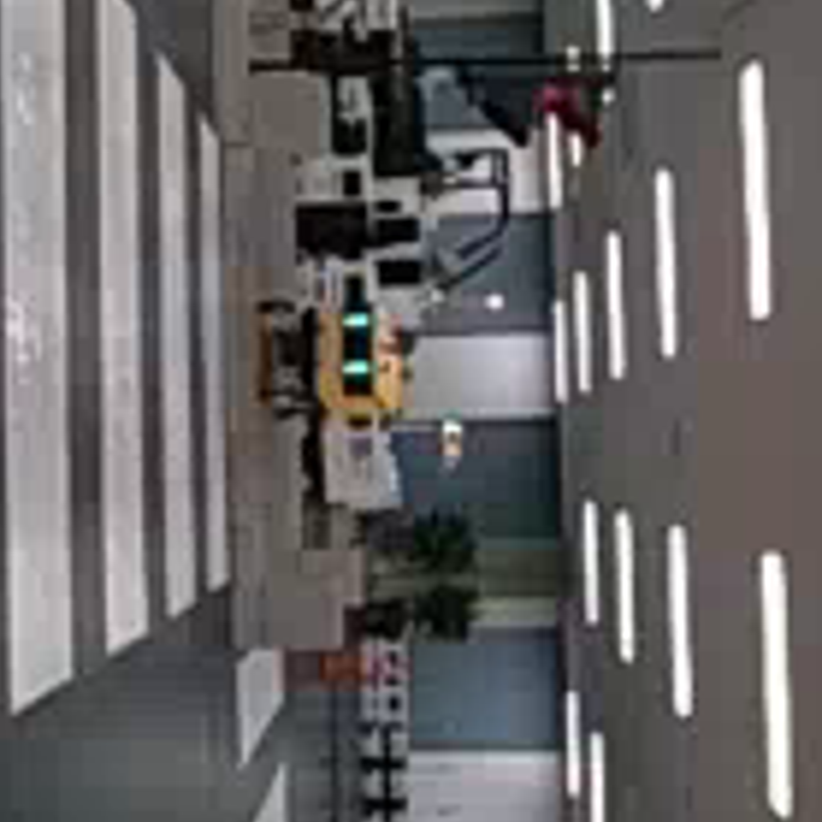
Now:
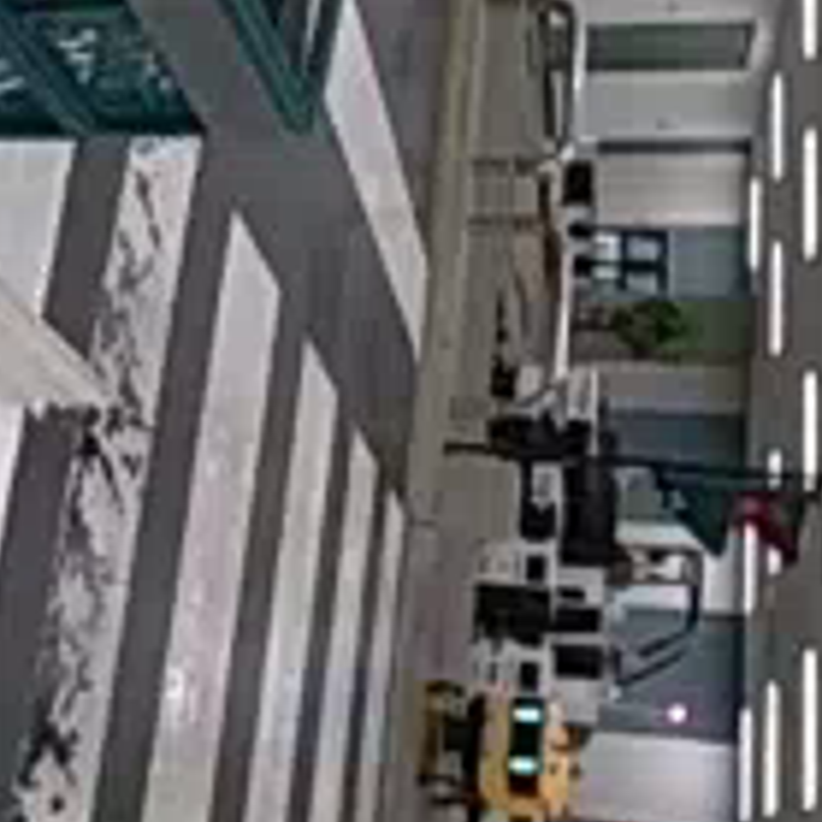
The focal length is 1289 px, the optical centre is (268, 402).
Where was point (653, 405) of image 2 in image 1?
[452, 11]
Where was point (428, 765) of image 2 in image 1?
[268, 381]
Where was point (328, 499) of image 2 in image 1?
[140, 131]
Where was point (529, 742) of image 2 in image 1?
[360, 347]
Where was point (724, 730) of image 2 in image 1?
[539, 321]
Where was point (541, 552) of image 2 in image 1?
[354, 167]
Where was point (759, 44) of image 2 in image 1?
out of view
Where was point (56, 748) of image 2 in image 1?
out of view
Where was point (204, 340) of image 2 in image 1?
out of view
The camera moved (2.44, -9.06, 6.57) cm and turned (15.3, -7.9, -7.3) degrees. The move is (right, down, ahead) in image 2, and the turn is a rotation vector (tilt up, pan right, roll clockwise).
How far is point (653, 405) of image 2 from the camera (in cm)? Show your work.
Same point in image 1: (452, 11)
Lens distortion: small
With the camera's turn undone = (452, 11) rotated by (-15.3, 7.9, 7.3) degrees = (654, 397)
Disparity in y = 397 − 405 = -8 px, too small to triangulate
Estimated depth ≈ 1360.3 cm
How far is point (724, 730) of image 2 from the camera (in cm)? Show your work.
Same point in image 1: (539, 321)
Lens distortion: small
With the camera's turn undone = (539, 321) rotated by (-15.3, 7.9, 7.3) degrees = (727, 722)
Disparity in y = 722 − 730 = -8 px, too small to triangulate
Estimated depth ≈ 1261.2 cm
